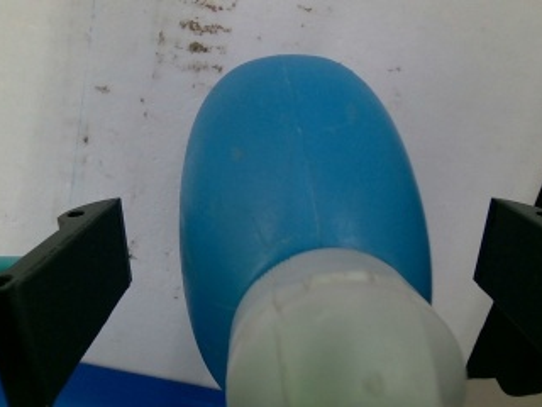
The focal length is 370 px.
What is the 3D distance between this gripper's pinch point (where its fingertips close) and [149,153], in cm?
14.7

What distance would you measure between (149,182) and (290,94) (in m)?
0.176

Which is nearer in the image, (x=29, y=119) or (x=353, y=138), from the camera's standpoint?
(x=353, y=138)

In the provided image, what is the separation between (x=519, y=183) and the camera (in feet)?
0.801

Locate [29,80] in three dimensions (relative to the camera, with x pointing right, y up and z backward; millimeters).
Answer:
(-142, 72, -213)

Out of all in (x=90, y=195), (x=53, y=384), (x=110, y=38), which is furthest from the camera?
(x=90, y=195)

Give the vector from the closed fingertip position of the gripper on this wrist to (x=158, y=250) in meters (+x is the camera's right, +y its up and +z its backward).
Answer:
(-0.083, -0.023, -0.128)

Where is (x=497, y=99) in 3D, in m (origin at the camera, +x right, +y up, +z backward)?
(0.143, 0.066, -0.231)

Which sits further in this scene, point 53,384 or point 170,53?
point 170,53

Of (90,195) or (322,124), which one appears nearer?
(322,124)

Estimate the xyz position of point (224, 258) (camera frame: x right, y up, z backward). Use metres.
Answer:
(-0.009, -0.010, -0.068)

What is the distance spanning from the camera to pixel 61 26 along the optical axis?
20.8 cm

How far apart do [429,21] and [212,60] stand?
0.431 ft

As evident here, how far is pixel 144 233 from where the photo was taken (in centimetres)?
23.9

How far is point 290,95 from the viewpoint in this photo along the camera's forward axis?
7.5 cm

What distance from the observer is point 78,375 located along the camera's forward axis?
0.246 metres

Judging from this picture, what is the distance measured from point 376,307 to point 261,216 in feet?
0.086

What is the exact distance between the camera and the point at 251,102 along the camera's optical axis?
77 mm

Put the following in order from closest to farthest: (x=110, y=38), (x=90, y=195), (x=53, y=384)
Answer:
(x=53, y=384), (x=110, y=38), (x=90, y=195)

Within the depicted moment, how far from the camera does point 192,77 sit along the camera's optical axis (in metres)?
0.218

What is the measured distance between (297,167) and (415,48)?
0.195 m

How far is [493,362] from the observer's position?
344 millimetres

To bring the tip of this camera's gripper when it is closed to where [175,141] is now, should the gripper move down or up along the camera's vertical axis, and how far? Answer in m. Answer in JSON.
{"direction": "up", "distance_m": 0.046}

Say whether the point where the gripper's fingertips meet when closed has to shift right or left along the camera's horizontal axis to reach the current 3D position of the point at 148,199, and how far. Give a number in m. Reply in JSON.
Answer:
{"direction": "left", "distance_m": 0.087}

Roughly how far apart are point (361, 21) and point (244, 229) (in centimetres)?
19.5

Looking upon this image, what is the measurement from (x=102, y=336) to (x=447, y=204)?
0.827 feet

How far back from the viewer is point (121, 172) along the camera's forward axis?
0.751ft
